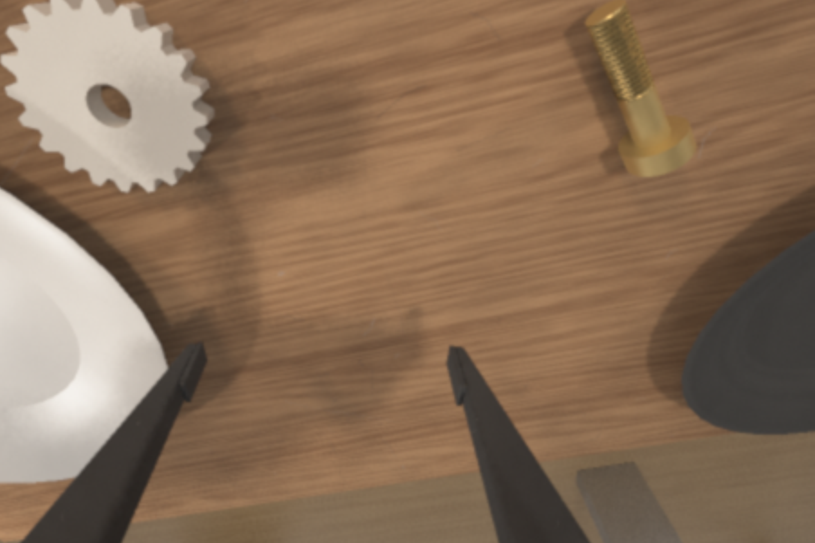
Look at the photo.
Compared with the jaws, the plate at (2, 334) is off to the left.
The side offset from the fingertips to the bolt at (637, 96) works out to 9.2 centimetres to the right.
Depth-wise, along the approach, the gear at (123, 60) lies in front of the fingers by 2.1 centimetres.
The approach depth from the fingertips to the bolt at (637, 96) is about 2.2 centimetres.
The along-axis distance from the fingertips to the plate at (2, 334) works out to 2.8 centimetres.
